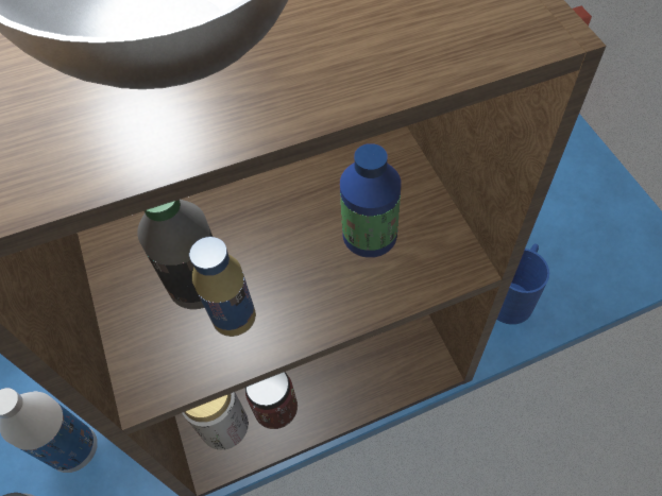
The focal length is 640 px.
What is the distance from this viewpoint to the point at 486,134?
1.847ft

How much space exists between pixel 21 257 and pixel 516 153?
1.283 ft

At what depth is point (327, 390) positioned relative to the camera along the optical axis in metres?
0.895

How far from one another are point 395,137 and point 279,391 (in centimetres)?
34.4

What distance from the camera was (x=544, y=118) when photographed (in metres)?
0.462

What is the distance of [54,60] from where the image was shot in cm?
32.4

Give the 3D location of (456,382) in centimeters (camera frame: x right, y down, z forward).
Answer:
(17.8, 19.1, 89.0)

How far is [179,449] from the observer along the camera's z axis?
2.704 feet

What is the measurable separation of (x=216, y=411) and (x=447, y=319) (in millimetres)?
328

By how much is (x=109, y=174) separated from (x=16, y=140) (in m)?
0.063

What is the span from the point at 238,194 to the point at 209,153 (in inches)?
14.01

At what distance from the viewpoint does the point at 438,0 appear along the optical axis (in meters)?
0.422

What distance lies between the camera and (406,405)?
877mm

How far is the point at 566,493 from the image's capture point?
5.533 ft

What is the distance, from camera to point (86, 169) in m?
0.357

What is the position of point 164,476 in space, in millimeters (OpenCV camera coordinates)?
(-184, 253, 720)

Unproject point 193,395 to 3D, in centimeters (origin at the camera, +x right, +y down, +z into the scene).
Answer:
(-12.5, 13.6, 59.3)

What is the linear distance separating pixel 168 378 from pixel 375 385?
1.210 ft
